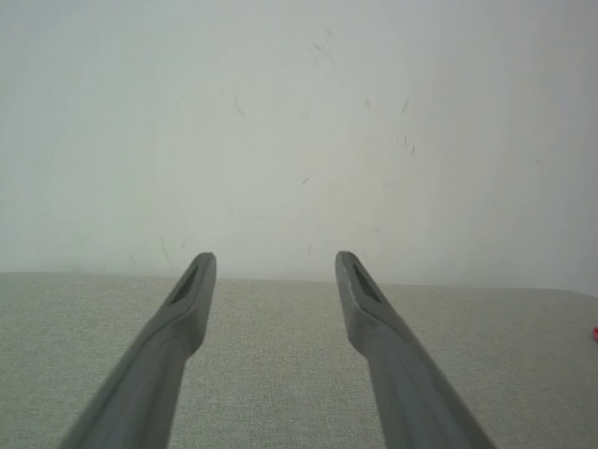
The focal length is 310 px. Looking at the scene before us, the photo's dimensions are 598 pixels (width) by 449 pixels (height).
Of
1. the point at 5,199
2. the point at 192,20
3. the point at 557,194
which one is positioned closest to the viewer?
the point at 192,20

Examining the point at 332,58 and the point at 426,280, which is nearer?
the point at 332,58

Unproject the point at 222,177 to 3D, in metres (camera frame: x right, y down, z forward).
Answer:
(-0.128, -0.078, 0.509)

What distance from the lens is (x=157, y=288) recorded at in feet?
1.317

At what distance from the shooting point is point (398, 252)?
2.041 feet

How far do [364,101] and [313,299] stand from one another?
31.7 centimetres

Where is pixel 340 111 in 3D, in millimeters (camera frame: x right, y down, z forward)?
(66, -180, 491)

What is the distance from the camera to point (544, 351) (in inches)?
13.86

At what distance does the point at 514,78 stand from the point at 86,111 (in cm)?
68.5

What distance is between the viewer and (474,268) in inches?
26.23

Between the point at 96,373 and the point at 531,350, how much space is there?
17.53 inches

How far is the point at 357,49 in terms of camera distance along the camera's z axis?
45.6 cm

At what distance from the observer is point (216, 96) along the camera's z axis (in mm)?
455

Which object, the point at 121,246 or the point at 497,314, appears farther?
the point at 121,246

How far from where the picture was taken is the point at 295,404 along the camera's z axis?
0.830 ft

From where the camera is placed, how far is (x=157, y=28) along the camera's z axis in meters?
0.408

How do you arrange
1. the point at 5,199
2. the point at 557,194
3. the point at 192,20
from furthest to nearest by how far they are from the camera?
the point at 557,194
the point at 5,199
the point at 192,20

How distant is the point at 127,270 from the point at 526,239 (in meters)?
0.800

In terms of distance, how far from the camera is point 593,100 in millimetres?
544

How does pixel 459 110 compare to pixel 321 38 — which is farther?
pixel 459 110

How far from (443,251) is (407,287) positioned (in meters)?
0.222

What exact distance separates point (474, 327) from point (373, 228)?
0.826 feet

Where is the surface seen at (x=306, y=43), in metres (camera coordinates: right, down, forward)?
(0.011, -0.265, 0.443)
